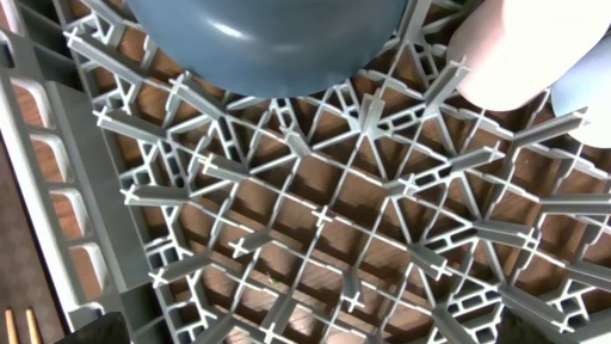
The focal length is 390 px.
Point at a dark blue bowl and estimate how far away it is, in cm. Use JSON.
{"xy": [273, 42], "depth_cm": 22.6}
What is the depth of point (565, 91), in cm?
26.4
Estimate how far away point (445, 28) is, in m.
0.300
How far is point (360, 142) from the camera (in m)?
0.305
